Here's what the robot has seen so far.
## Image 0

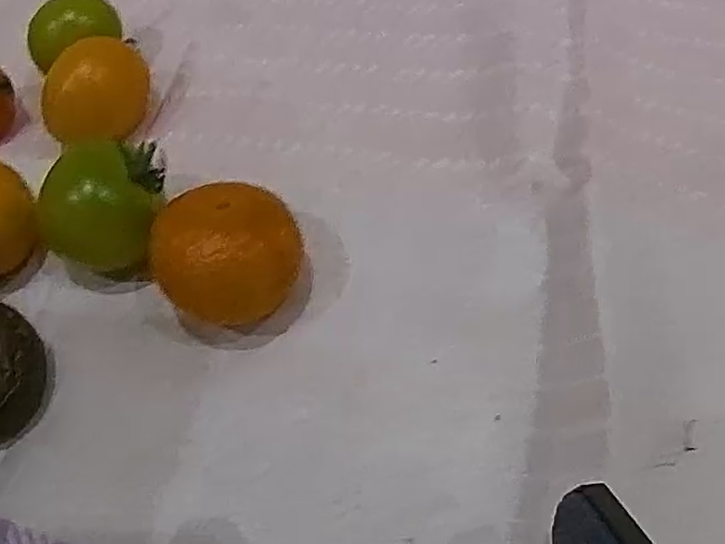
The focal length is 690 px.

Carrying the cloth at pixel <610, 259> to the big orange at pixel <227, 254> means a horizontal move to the left in the frame.
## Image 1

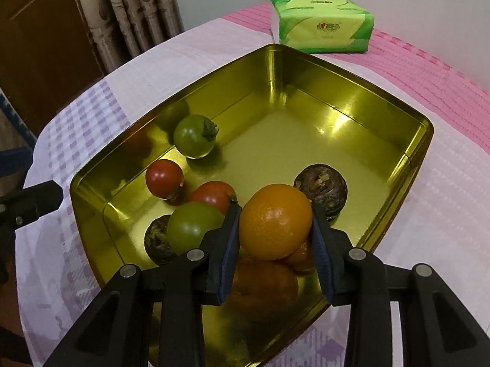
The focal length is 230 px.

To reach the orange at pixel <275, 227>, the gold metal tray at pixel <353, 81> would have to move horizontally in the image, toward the left.
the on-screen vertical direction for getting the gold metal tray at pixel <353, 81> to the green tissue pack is up
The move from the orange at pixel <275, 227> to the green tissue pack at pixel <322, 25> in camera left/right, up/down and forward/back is 62 mm to the right, 194 mm up and 164 mm forward.
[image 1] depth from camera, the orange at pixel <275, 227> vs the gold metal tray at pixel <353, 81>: closer
